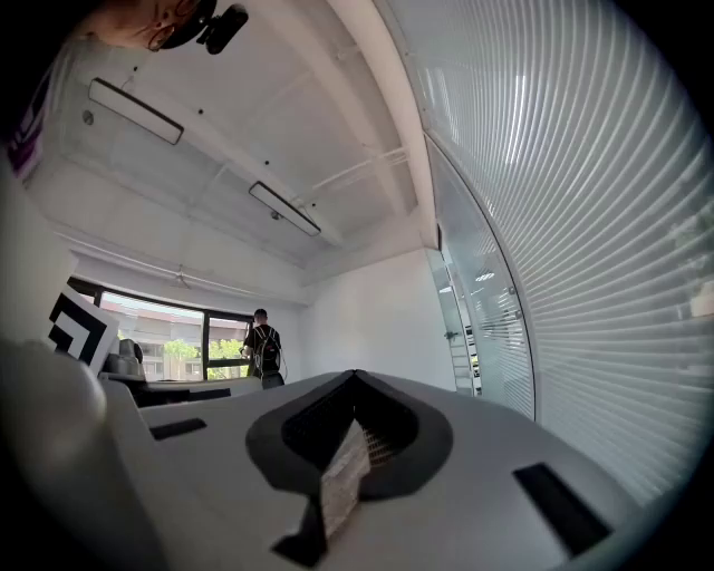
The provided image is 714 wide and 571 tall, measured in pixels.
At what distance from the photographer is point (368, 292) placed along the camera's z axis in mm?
3067

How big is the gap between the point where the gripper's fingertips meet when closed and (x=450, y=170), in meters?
1.173

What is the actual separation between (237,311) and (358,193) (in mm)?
2890

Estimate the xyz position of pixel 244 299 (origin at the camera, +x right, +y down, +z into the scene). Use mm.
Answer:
(-2038, 209, 2726)

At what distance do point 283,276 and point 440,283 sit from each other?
306.4 centimetres

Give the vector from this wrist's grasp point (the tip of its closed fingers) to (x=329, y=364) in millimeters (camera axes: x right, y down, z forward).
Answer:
(-538, 1449, 3025)

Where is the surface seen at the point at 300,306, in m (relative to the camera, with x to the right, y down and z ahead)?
(-1.304, 0.420, 3.754)

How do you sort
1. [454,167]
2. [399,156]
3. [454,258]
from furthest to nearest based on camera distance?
[399,156] > [454,258] > [454,167]

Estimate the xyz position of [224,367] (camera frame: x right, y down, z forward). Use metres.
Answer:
(-2.382, 1.432, 2.405)

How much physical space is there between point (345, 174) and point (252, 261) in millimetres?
2242

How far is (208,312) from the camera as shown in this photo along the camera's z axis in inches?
92.30

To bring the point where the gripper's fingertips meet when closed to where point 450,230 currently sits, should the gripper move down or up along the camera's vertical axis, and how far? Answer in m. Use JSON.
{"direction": "up", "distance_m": 0.593}

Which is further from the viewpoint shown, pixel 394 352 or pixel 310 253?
pixel 310 253

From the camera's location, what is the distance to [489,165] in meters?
0.446

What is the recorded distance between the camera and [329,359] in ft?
10.339

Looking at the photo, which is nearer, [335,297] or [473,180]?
[473,180]

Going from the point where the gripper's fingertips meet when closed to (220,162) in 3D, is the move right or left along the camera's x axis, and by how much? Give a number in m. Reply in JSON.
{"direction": "left", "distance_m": 1.583}

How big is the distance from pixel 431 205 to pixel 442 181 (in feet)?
2.619

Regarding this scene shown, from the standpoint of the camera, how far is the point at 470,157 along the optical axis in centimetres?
54.7

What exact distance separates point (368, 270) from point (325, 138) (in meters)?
2.206

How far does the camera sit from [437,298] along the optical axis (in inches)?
99.10

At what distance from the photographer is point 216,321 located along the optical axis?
2485mm

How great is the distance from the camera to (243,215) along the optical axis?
7.806 feet

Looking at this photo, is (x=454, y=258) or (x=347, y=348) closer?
(x=454, y=258)

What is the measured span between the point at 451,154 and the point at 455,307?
216.4 centimetres

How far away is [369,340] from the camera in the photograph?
9.455ft

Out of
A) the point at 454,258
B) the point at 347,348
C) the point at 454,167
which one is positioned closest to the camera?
the point at 454,167
